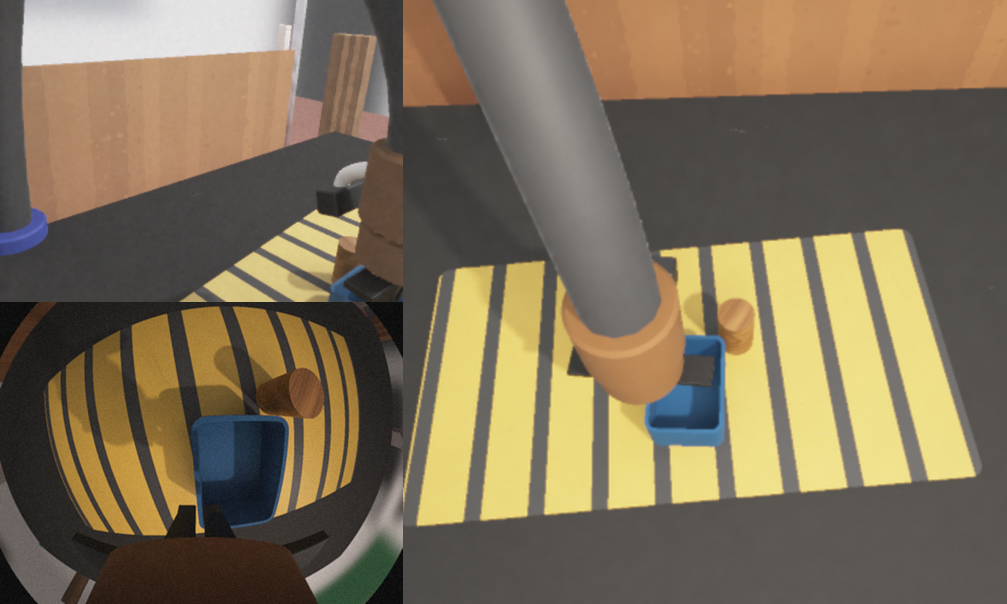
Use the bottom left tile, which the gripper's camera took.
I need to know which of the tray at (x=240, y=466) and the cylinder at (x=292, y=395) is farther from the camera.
The tray.

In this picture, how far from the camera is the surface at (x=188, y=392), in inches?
4.5 inches.

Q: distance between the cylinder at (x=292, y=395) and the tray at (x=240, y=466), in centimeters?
8.3 centimeters.

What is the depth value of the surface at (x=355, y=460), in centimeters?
13.7 centimeters.

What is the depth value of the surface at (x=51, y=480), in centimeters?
14.4 centimeters.

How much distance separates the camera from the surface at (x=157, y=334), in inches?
3.8 inches.

